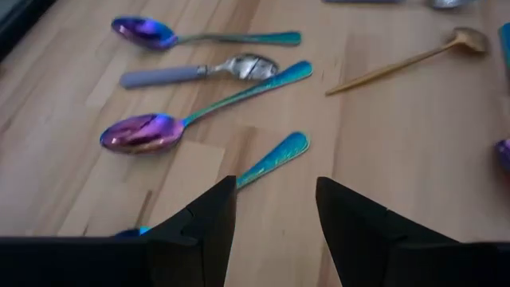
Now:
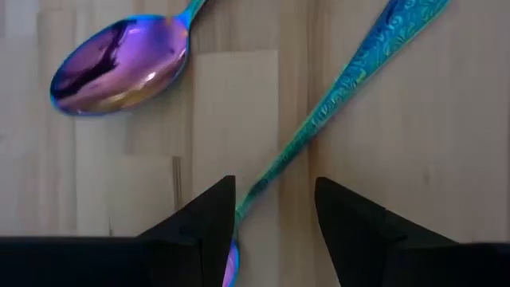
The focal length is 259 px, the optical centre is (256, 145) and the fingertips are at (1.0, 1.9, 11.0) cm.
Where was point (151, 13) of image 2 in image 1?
[169, 114]
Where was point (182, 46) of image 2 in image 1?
[179, 133]
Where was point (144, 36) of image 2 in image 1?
[162, 123]
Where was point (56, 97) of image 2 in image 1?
[104, 139]
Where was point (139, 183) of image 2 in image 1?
[119, 203]
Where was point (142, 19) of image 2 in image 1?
[163, 116]
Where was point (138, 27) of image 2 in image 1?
[160, 118]
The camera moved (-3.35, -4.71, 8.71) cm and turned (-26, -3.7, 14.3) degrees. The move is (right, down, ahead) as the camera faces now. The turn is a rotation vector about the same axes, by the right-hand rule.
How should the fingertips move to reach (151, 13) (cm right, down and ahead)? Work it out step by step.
Same point in image 1: (169, 114)
Lens distortion: small
Corrected for the turn = (169, 114) rotated by (26, 3.7, -14.3) degrees = (154, 8)
Parallax in y = 8 - 13 = -5 px, too small to triangulate
Depth ≈ 13.3 cm
Right of the camera = (x - centre x) · depth / focal length = (151 - 256) · 13.3 / 259 = -5.4 cm
Down from the camera = (y - centre y) · depth / focal length = (13 - 145) · 13.3 / 259 = -6.8 cm
Offset = (right, down, depth) - fingertips = (-5.4, -6.8, 13.3) - (1.0, 1.9, 11.0) = (-6.4, -8.7, 2.3) cm
Between the fingers? no
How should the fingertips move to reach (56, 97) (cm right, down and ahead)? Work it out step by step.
Same point in image 1: (104, 139)
Lens distortion: small
Corrected for the turn = (104, 139) rotated by (26, 3.7, -14.3) degrees = (102, 56)
Parallax in x = 102 - 56 = 46 px
Pixels from centre = 102 - 256 = -154 px
Depth = (focal length · move right - pixels from centre · move ahead) / parallax = (259 · (-3.35) - (-154) · 8.71) / 46 = (-867.65 - (-1341.34)) / 46 = 473.69 / 46 = 10.3 cm
Right of the camera = (x - centre x) · depth / focal length = (56 - 256) · 10.3 / 259 = -8.0 cm
Down from the camera = (y - centre y) · depth / focal length = (97 - 145) · 10.3 / 259 = -1.9 cm
Offset = (right, down, depth) - fingertips = (-8.0, -1.9, 10.3) - (1.0, 1.9, 11.0) = (-9.0, -3.8, -0.7) cm
Between the fingers? no
